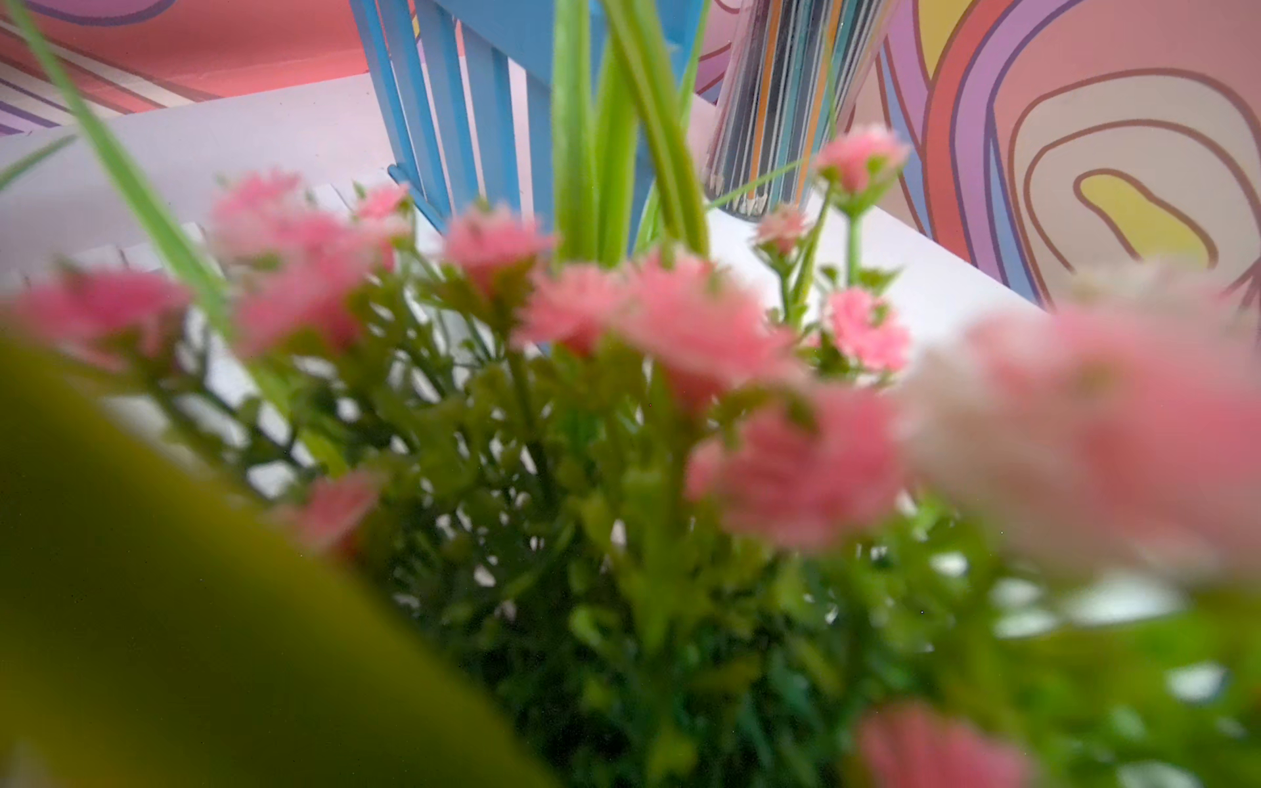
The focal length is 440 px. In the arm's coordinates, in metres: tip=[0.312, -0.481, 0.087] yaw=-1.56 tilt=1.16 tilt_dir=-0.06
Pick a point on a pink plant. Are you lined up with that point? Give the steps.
Pink plant: pixel (921, 750)
Spot straight below the gripper: (599, 685)
Error right in the picture ≈ 0.023 m
Error up in the picture ≈ -0.019 m
Picture right, in the arm's axes = (cos(yaw), sin(yaw)) = (cos(-1.56), sin(-1.56)) = (0.011, -1.000)
Picture up, in the arm's axes = (-sin(yaw), cos(yaw)) = (1.000, 0.011)
Move = error right × picture right + error up × picture up = 0.023 × (0.011, -1.000) + (-0.019) × (1.000, 0.011) = (-0.019, -0.023) m
Goal = tip + move = (0.312, -0.481) + (-0.019, -0.023) = (0.293, -0.504) m
Distance to move = √((-0.019)² + (-0.023)²) = 0.030 m
Lined up (within 0.02 m)? 0.030 ≥ 0.02, so no
